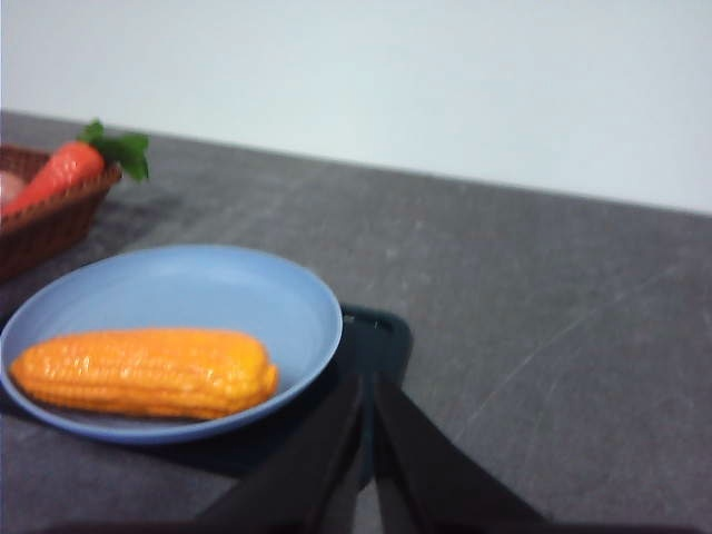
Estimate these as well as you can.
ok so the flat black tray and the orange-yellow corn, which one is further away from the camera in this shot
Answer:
The flat black tray.
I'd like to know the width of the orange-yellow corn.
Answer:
45 mm.
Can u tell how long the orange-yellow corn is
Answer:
137 mm.
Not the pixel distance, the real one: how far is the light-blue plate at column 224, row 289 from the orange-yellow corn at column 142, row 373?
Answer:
147 mm.
